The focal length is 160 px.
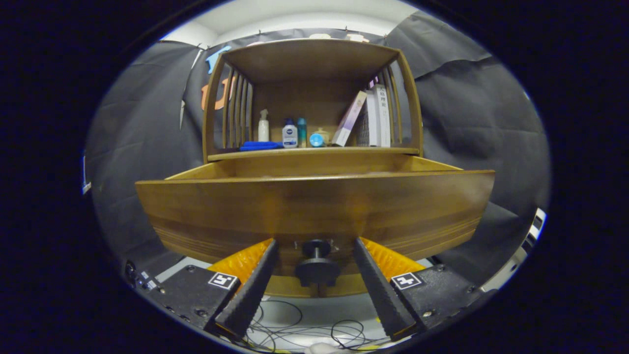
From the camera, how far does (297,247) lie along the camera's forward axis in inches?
5.74

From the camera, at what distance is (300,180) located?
0.405ft

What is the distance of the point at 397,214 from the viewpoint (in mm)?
138

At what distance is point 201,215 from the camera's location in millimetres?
132

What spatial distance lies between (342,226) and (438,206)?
115 millimetres

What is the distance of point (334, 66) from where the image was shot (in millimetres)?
449

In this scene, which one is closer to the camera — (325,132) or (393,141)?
(393,141)

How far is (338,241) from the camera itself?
5.70 inches

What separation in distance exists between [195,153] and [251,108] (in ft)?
2.308

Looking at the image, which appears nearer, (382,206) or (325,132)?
(382,206)

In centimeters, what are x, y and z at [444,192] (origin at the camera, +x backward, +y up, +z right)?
(-13.4, -1.8, 14.1)

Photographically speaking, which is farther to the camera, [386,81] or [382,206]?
[386,81]

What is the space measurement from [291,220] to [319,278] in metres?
0.066

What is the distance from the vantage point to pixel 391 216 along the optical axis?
13.8cm

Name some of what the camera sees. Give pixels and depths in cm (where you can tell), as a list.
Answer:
- wooden cabinet [314, 64]: 42.8 cm
- small tan jar [322, 133]
- teal bottle [301, 132]: 62.3 cm
- table [314, 152]: 33.0 cm
- drawer [314, 206]: 13.2 cm
- white spray bottle [264, 127]: 58.7 cm

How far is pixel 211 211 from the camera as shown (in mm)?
131

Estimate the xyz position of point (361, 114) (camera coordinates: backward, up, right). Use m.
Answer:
(-0.548, 0.284, 0.164)

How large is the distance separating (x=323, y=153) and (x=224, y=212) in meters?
0.251
